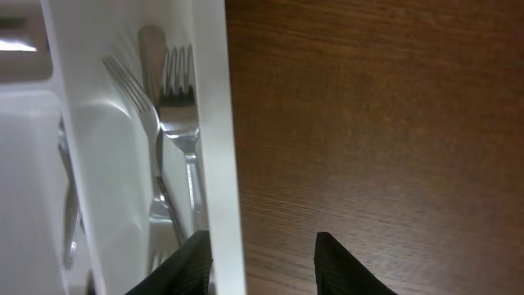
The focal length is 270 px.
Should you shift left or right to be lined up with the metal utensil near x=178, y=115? left
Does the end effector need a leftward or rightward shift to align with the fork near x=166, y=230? left
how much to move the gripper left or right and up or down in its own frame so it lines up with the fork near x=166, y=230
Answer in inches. left by 2.8, down by 2.8
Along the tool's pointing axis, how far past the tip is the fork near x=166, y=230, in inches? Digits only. 3.3
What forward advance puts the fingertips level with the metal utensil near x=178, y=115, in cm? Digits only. 10.1
